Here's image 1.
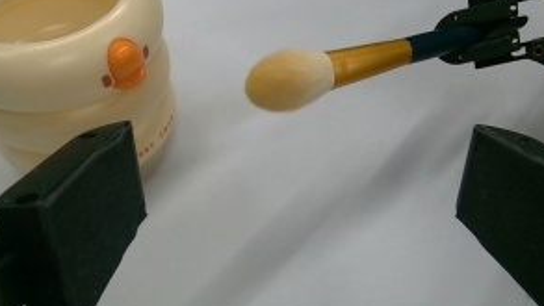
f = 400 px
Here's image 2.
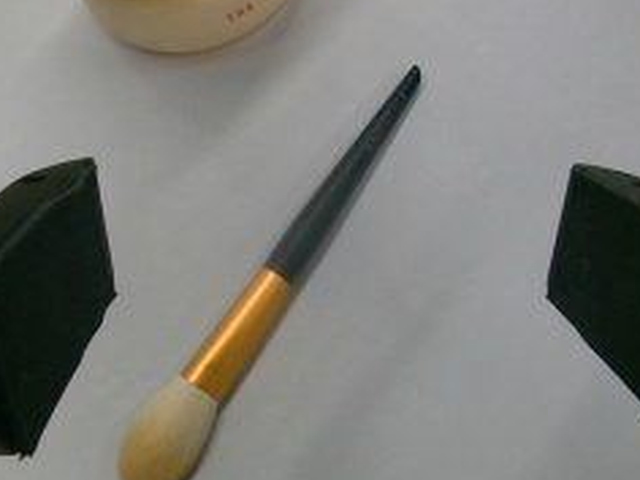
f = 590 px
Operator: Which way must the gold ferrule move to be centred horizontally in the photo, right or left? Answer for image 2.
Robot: right
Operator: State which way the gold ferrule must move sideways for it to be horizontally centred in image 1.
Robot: left
